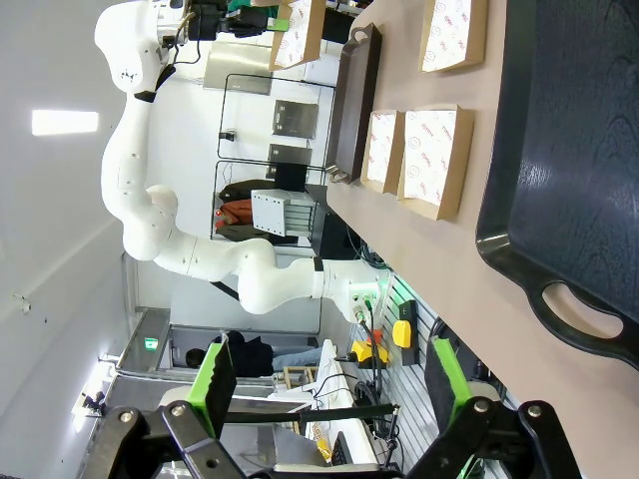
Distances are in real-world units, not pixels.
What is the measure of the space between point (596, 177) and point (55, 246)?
305.1 centimetres

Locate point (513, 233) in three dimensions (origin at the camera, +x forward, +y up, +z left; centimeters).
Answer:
(31.9, 1.4, -18.8)

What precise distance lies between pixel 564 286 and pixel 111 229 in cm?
398.1

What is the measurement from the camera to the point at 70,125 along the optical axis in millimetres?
2275

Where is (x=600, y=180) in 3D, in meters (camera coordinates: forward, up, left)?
(0.217, 0.052, -0.215)

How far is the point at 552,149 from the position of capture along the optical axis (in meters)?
0.267

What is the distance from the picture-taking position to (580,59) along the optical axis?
0.221 m

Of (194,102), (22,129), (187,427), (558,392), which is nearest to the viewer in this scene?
(187,427)

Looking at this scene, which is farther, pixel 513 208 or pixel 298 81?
pixel 298 81

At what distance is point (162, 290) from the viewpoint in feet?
14.458

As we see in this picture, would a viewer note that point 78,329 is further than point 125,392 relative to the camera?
No

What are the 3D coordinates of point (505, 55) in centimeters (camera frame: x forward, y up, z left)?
(29.0, 19.0, -18.2)

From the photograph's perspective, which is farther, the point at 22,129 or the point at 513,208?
the point at 22,129

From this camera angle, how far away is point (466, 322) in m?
0.393

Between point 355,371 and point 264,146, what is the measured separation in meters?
3.496

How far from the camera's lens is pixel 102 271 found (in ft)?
10.519

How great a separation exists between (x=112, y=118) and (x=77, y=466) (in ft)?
11.017

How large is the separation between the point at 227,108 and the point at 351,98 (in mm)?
3417

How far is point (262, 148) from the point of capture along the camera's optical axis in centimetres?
410.9

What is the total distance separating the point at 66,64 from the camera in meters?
1.984

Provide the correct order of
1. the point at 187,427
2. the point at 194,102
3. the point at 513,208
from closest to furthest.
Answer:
the point at 187,427
the point at 513,208
the point at 194,102

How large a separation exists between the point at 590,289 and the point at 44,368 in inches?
119.73

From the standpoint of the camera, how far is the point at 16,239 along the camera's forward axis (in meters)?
1.740
